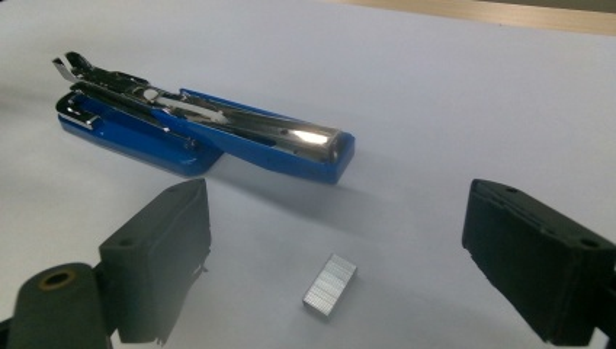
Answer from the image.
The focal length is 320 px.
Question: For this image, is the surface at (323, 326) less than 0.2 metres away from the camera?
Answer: yep

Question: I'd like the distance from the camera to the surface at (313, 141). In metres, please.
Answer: 0.139 metres

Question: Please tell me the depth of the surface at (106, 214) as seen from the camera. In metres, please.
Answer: 0.171 metres

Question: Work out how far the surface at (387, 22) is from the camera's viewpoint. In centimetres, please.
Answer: 29.4 centimetres

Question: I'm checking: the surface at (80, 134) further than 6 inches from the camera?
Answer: yep

